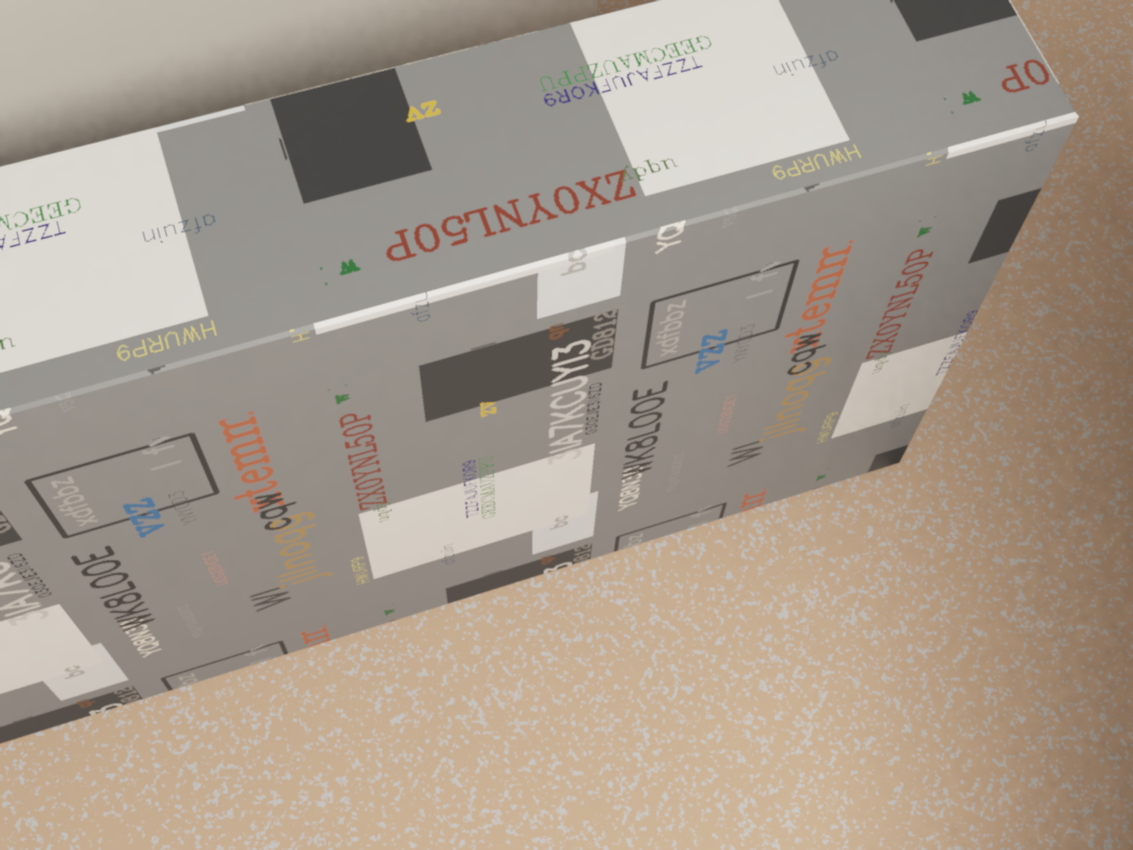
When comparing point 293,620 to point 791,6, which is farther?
point 293,620

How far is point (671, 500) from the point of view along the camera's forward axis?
45.0 cm

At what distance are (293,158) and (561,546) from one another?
0.169 metres

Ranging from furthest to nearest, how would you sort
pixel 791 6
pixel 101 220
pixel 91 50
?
pixel 91 50 → pixel 791 6 → pixel 101 220

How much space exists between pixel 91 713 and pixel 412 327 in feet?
0.635

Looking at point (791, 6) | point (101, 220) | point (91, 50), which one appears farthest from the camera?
point (91, 50)

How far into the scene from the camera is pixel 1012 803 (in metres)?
0.443

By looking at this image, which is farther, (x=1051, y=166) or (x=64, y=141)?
(x=64, y=141)

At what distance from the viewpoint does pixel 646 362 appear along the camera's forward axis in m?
0.366

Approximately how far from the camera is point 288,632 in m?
0.441

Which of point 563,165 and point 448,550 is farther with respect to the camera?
point 448,550

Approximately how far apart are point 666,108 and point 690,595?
0.182 metres

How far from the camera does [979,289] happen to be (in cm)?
39.3

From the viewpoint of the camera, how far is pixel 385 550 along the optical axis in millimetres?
412

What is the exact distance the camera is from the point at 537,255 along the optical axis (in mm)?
312

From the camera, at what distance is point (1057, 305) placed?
0.515 metres

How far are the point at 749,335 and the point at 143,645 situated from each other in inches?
7.01

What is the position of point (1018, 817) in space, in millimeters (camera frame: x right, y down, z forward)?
(126, 110, 442)

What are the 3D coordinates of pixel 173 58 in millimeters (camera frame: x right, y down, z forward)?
(-109, -102, 437)

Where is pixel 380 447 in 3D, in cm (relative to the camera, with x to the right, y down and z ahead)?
(-4.2, 0.5, 35.9)

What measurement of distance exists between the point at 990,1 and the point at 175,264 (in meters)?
0.183

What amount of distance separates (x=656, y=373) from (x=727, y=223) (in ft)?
0.197

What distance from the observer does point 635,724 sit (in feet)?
1.478
